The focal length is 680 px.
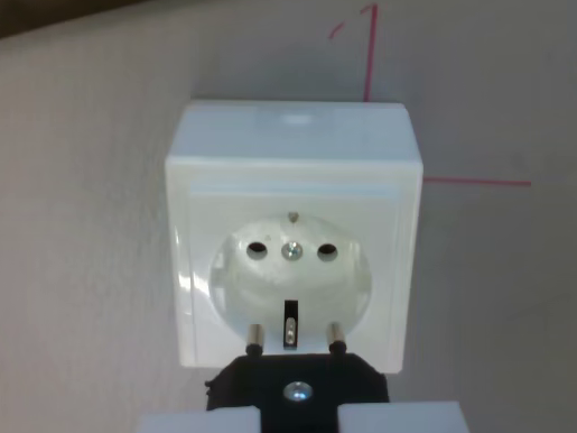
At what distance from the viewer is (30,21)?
0.19 m

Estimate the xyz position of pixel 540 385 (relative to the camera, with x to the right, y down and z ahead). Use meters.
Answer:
(0.087, 0.059, 0.236)

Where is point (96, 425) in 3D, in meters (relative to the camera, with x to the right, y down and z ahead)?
(-0.071, 0.077, 0.249)

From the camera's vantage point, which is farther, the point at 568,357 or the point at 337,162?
the point at 568,357

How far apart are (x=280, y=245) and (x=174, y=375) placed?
0.09m

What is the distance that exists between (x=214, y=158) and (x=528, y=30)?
0.312 feet

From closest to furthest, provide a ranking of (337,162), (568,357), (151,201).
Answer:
(337,162) → (151,201) → (568,357)

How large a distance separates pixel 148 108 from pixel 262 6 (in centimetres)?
4.4

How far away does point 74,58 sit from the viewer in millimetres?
193

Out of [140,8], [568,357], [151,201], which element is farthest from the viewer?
[568,357]

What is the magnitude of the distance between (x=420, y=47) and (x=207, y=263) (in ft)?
0.28

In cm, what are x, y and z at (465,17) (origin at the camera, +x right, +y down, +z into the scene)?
(4.7, -5.3, 18.6)

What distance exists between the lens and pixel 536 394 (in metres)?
0.24

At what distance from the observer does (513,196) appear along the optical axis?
20.7 cm

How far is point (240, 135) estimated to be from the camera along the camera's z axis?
167 mm

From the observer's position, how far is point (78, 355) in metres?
0.24

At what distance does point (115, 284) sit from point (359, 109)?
0.10 metres

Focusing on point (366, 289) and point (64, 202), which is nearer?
point (366, 289)

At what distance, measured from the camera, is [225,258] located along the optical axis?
169 mm

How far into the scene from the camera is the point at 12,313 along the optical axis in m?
0.23

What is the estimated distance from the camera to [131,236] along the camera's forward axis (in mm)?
216

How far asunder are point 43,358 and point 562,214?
17.8 centimetres

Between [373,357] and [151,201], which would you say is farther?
[151,201]
